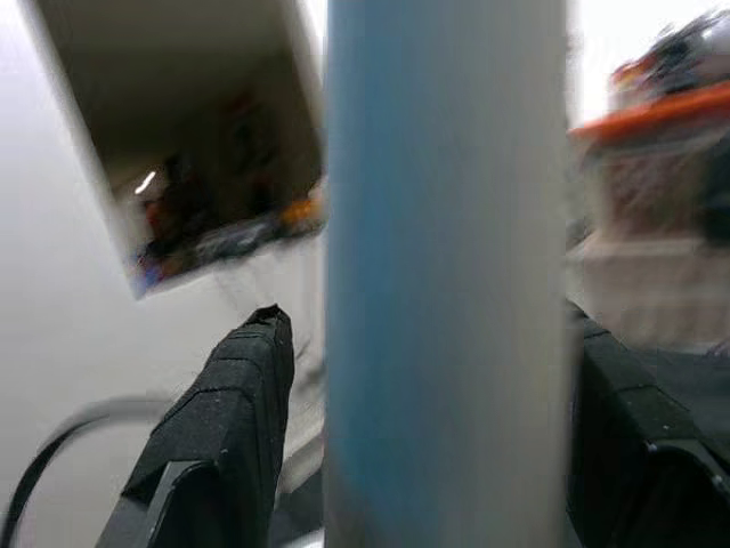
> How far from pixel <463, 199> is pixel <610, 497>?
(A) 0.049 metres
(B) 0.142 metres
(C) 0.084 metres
(A) 0.049 metres
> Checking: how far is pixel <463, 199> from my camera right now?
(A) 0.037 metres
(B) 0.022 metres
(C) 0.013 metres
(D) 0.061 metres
(D) 0.061 metres
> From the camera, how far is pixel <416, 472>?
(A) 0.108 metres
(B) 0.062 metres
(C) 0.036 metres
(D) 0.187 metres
(B) 0.062 metres
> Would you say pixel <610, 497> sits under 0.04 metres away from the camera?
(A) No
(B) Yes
(A) No
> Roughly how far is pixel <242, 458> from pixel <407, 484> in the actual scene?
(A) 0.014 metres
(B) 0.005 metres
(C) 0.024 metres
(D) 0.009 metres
(C) 0.024 metres
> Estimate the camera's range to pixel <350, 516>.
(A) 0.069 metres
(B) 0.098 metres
(A) 0.069 metres
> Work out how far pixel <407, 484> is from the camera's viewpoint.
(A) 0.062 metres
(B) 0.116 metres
(A) 0.062 metres
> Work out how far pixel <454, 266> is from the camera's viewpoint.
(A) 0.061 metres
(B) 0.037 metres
(A) 0.061 metres
